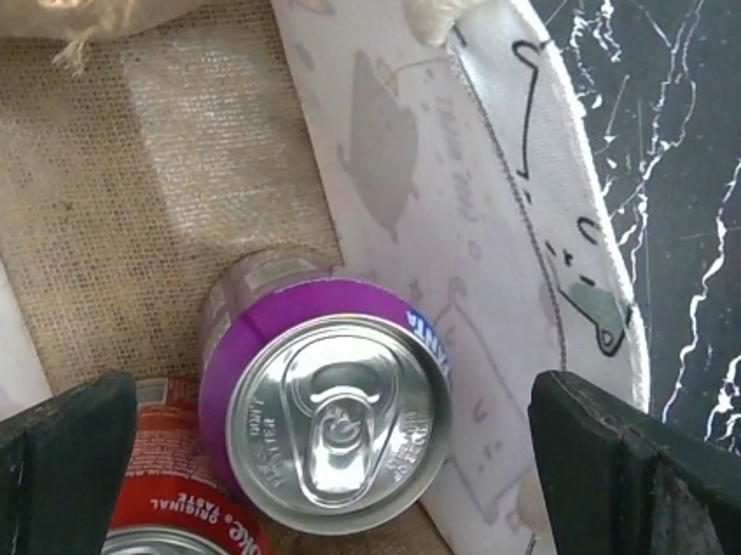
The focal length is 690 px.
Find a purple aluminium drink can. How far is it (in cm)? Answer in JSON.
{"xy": [325, 400], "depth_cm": 15.9}
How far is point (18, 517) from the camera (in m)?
0.098
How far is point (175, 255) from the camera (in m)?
0.254
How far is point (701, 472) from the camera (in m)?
0.088
